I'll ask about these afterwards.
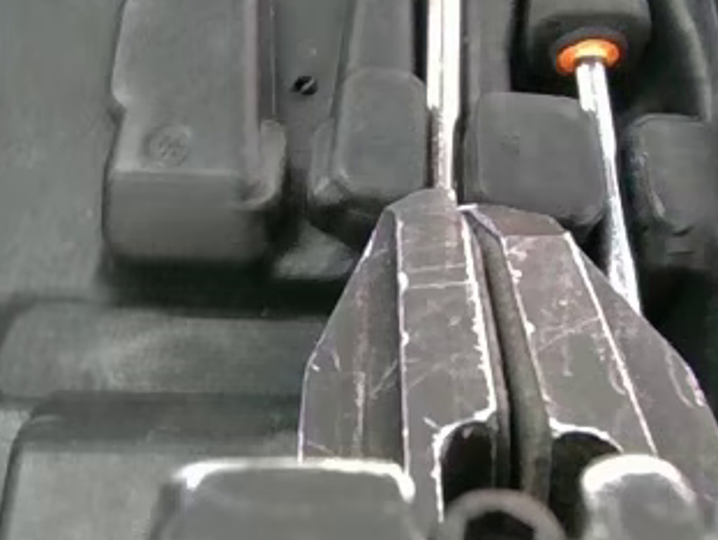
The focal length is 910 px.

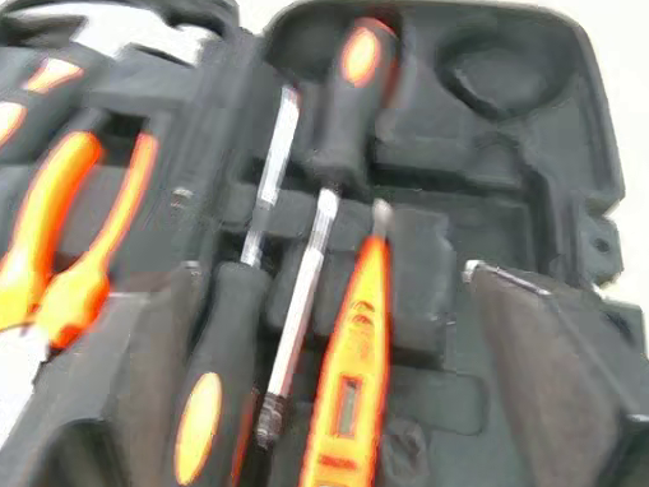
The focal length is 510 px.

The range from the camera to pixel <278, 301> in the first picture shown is 12.2 centimeters.
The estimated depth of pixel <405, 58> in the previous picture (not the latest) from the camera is 12.9 centimeters.
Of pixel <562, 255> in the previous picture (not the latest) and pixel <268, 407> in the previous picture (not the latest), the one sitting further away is pixel <268, 407> in the previous picture (not the latest).
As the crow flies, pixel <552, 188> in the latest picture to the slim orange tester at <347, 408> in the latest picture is 10.5 centimeters.
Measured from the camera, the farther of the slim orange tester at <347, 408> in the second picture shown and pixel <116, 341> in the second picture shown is the slim orange tester at <347, 408> in the second picture shown.
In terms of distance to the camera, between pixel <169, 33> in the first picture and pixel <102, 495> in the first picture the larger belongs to pixel <169, 33> in the first picture.
